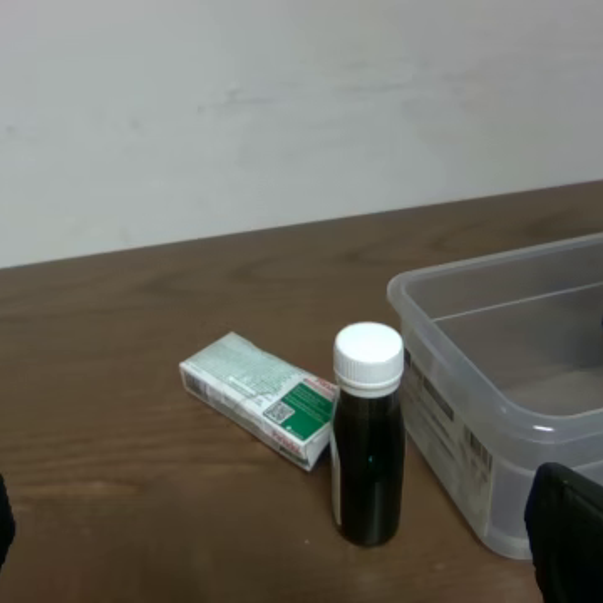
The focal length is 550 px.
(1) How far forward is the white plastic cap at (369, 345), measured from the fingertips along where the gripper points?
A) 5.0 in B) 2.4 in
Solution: A
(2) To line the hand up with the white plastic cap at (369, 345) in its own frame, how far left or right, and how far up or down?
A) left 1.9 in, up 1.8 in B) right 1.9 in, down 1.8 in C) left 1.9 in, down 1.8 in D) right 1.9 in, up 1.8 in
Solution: B
